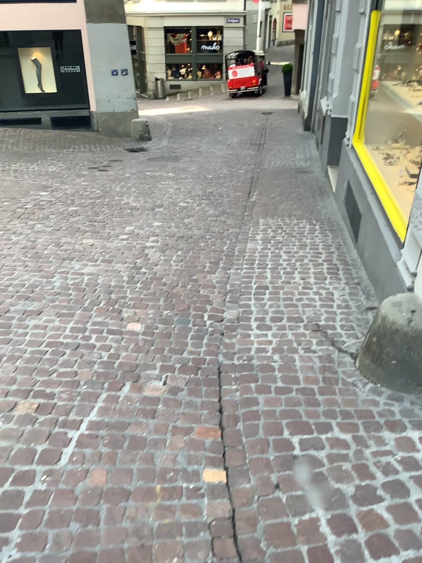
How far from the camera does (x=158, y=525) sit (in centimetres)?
169

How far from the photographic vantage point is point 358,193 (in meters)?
4.50

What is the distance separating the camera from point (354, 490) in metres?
1.82

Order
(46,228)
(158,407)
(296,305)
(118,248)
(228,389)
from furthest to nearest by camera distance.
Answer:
(46,228)
(118,248)
(296,305)
(228,389)
(158,407)

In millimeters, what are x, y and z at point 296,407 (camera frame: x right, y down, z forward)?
(427, 648, 2311)

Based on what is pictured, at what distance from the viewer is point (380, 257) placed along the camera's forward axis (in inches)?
133

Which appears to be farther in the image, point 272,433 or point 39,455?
point 272,433

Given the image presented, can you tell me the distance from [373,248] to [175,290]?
1.54 m

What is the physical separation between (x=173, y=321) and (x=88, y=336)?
0.57m

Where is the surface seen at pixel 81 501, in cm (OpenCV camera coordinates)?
(-49, 86, 178)

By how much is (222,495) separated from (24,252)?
3.17 m

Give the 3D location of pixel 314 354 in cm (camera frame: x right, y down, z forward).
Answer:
(61, 46, 276)

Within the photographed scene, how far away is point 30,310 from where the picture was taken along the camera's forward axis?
324 centimetres

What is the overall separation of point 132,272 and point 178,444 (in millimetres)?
2054

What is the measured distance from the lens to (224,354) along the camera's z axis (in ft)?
9.17

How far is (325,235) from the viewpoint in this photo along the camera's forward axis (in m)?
4.74

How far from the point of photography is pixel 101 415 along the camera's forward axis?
2236mm

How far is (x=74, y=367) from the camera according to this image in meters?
2.61

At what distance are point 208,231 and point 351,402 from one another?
2928 millimetres

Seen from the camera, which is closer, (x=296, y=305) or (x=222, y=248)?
(x=296, y=305)

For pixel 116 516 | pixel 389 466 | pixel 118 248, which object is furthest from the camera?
pixel 118 248

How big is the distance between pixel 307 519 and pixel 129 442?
2.68 ft

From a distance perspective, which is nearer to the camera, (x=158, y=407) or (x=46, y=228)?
(x=158, y=407)
